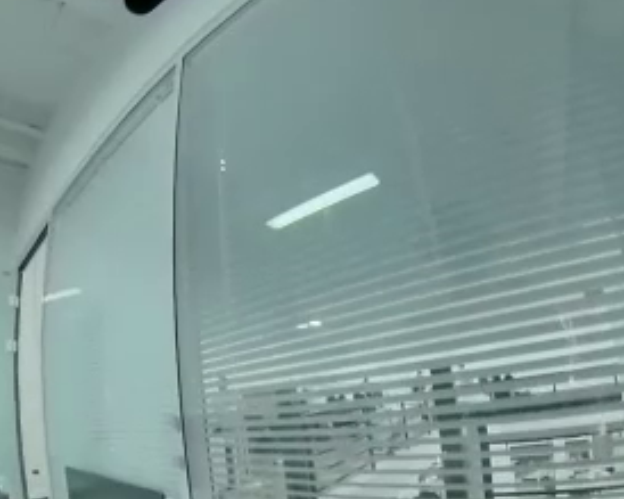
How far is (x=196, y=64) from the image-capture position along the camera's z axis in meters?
1.078

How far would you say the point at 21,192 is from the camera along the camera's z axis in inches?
89.06

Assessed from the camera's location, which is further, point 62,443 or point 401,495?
point 62,443

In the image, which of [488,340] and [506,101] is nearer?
[488,340]

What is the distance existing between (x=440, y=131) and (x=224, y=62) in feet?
2.354

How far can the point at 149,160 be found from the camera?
107.8cm

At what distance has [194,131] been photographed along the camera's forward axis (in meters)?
0.955

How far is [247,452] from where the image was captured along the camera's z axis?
56.7 centimetres

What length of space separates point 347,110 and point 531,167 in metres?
0.351

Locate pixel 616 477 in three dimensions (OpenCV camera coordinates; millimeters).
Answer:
(371, 244, 267)

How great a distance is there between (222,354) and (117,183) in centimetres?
87.1

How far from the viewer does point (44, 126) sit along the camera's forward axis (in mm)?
2302

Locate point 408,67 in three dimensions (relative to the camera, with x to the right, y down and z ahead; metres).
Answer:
(0.172, -0.339, 0.617)

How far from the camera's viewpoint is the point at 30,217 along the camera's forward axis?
1.917 meters

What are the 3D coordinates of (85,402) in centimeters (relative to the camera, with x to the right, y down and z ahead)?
(-80.3, 49.1, 98.9)

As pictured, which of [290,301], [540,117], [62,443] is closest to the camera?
[540,117]

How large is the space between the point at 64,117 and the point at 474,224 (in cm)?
247.3

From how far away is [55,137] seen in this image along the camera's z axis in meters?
1.968

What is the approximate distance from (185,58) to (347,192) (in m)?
0.900

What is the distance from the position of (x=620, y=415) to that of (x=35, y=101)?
10.740ft

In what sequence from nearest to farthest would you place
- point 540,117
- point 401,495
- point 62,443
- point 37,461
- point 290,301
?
1. point 401,495
2. point 540,117
3. point 290,301
4. point 62,443
5. point 37,461

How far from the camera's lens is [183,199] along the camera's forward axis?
0.892 m
